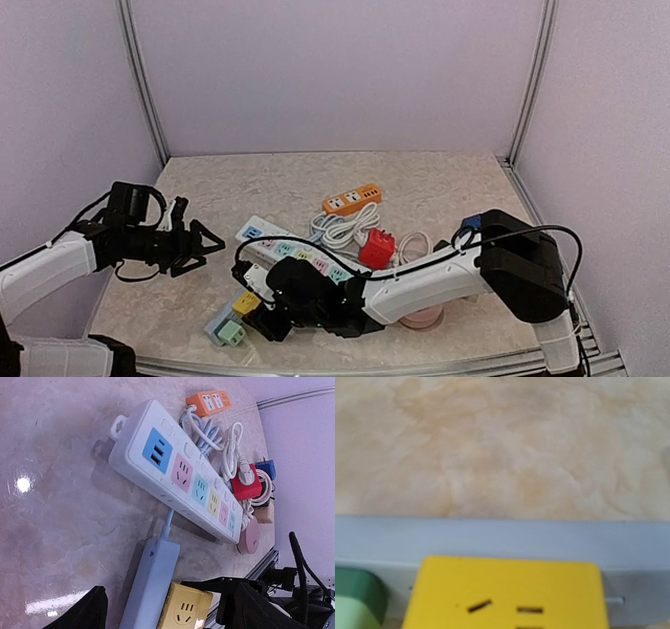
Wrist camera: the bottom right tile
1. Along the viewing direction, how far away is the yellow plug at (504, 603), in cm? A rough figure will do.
8 centimeters
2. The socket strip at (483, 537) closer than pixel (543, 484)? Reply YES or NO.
YES
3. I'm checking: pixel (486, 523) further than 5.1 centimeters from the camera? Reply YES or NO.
YES
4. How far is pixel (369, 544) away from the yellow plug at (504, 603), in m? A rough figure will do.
0.06 meters
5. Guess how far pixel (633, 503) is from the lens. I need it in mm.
182 millimeters
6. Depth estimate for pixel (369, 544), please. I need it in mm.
108 millimeters
